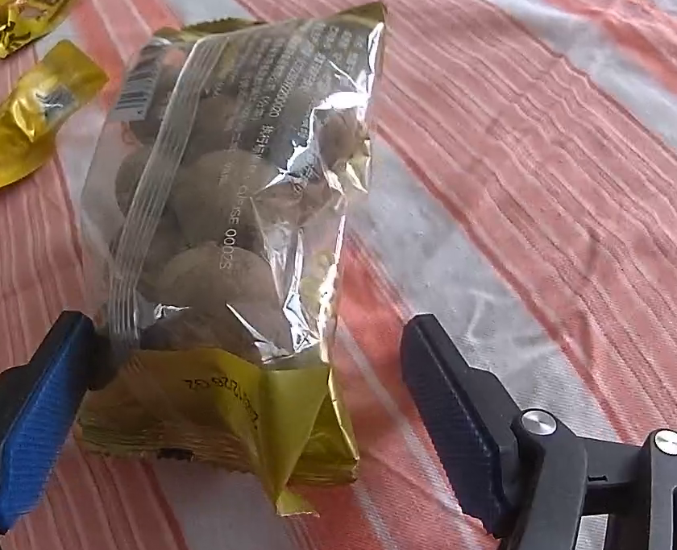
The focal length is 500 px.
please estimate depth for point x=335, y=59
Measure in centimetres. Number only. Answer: 11.4
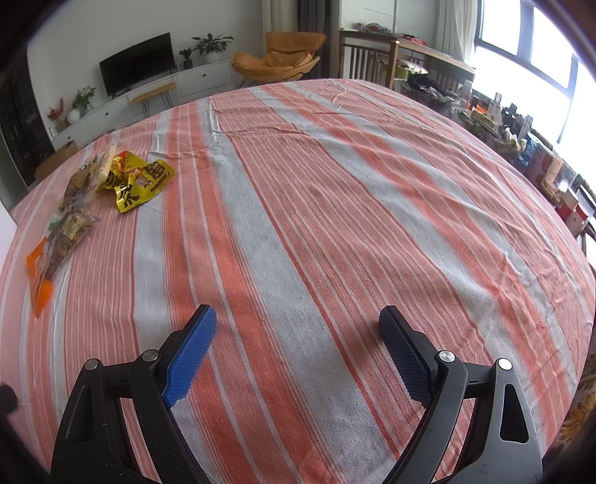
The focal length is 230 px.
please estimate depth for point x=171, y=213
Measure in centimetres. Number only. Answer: 17.1
